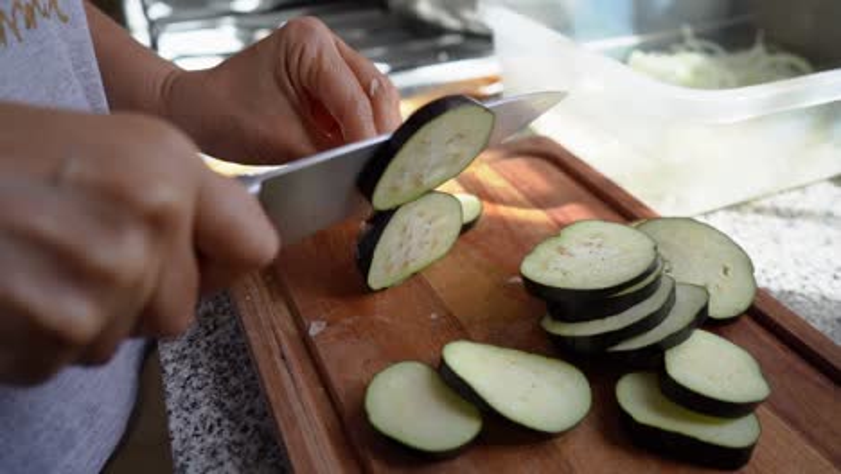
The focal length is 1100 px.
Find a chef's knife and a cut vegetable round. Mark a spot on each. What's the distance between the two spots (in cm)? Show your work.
Chef's knife: pixel (340, 171), depth ≈ 57.8 cm
Cut vegetable round: pixel (518, 385), depth ≈ 54.5 cm
Gap in the image plane ≈ 14.1 cm
Depth gap = 57.8 − 54.5 = 3.3 cm
Straight-line distance = √(gap in the image plane² + depth gap²) = √(14.1² + 3.3²) = 14.5 cm
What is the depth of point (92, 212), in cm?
37.2
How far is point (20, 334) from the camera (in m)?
0.382
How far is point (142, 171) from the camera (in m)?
0.376
